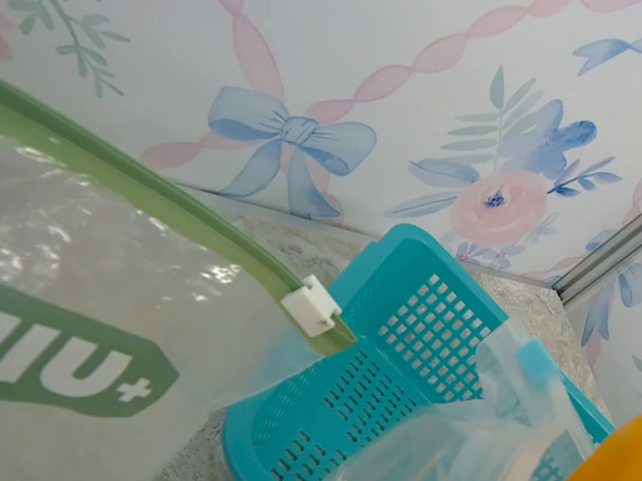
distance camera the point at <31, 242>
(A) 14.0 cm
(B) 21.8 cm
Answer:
A
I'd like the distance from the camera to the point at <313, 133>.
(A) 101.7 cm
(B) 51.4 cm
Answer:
B
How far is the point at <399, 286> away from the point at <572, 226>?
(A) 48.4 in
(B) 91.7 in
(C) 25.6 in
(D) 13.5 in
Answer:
D
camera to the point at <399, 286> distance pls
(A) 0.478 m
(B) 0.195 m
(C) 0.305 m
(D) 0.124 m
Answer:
A
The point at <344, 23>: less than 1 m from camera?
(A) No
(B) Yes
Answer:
B
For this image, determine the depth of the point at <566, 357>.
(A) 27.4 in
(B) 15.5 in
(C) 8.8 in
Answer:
A
